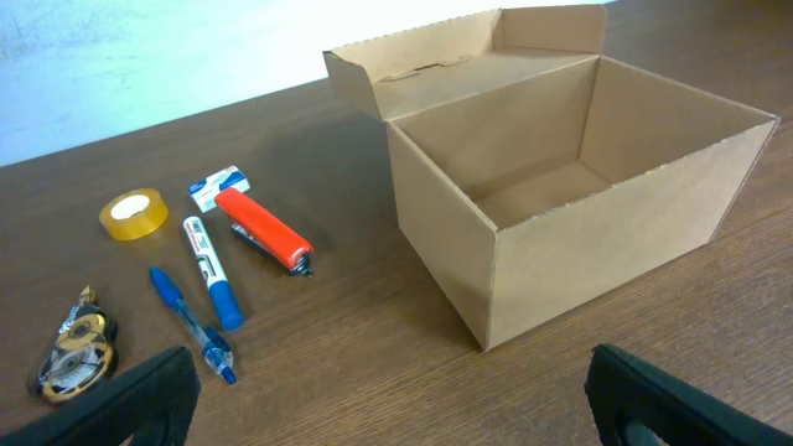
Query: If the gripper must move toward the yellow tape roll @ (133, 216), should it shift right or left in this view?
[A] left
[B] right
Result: [A] left
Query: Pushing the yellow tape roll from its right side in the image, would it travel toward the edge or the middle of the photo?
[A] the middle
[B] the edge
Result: [B] the edge
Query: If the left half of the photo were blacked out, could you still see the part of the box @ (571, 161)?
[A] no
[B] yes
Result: [B] yes
